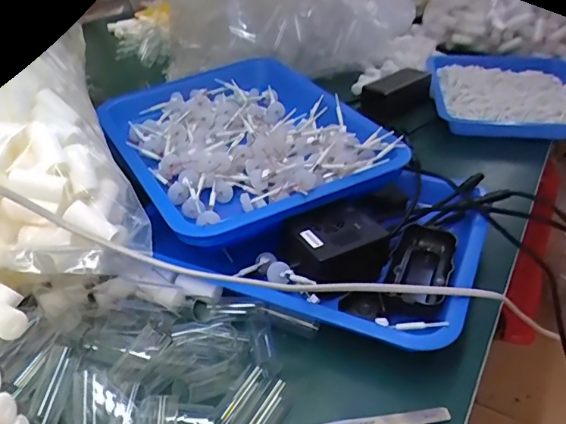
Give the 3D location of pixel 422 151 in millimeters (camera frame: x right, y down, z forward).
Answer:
(213, -93, 740)

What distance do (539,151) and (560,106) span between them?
0.429ft

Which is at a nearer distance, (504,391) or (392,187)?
(392,187)

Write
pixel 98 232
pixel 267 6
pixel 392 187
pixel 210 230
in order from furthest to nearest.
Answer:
pixel 267 6 → pixel 392 187 → pixel 210 230 → pixel 98 232

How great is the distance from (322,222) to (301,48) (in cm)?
47.6

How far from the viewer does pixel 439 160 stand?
0.732m

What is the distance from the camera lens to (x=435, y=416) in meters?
0.336

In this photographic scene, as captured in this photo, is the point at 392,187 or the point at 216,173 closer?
the point at 216,173

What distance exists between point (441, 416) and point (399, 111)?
543mm

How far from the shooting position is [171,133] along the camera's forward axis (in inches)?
20.40

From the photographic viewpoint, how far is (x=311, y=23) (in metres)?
0.818

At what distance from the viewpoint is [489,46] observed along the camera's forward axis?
913 mm

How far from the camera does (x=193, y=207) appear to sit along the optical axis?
17.67 inches

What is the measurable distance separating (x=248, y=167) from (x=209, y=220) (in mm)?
79

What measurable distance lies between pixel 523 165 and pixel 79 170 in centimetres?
59.3

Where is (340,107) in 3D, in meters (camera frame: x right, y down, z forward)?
(0.067, -0.122, 0.563)

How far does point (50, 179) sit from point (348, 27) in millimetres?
629

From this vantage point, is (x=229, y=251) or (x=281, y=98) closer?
(x=229, y=251)

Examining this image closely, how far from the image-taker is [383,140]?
514mm

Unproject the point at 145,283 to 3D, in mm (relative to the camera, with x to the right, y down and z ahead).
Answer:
(-118, 61, 414)

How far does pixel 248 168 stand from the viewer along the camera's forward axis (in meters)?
0.482

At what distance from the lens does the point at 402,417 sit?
334 mm

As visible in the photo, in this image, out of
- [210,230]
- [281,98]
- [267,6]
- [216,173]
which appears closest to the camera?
[210,230]
